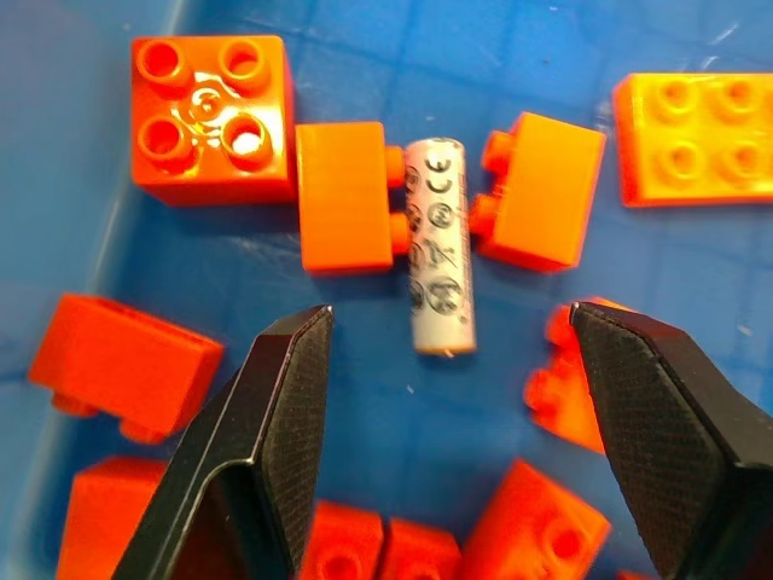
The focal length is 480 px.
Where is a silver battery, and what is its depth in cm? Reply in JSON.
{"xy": [436, 174], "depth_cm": 10.7}
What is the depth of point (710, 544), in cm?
6.1
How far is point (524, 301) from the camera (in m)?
0.118
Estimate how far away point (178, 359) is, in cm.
9.4
